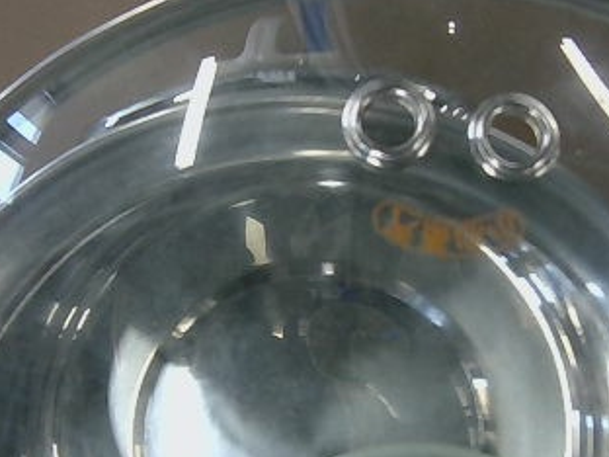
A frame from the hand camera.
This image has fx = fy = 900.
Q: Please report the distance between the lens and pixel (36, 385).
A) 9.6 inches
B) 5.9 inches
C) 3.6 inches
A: A
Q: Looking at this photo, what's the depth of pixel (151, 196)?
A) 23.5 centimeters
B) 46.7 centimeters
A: A
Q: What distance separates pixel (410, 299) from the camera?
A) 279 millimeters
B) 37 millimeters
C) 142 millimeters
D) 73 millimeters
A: A
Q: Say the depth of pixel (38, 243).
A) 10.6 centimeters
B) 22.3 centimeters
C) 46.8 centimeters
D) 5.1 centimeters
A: B
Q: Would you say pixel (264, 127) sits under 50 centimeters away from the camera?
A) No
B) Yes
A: B
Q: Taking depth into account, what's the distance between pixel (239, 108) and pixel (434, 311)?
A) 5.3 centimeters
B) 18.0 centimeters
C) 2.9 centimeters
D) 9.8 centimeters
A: D
